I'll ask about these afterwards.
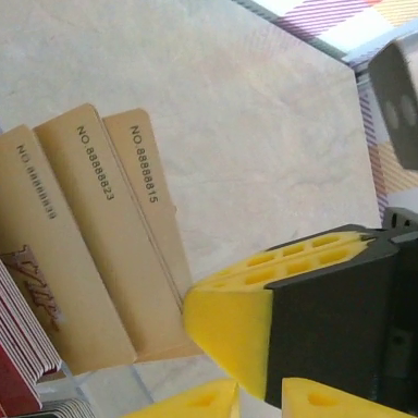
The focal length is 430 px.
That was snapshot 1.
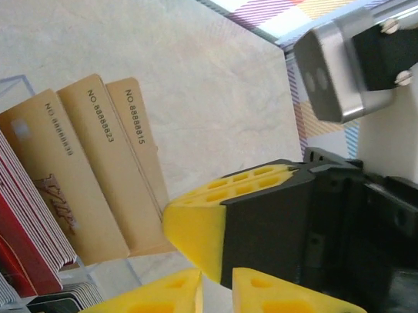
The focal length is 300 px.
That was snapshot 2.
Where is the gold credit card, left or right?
left
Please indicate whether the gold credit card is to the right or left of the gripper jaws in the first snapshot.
left
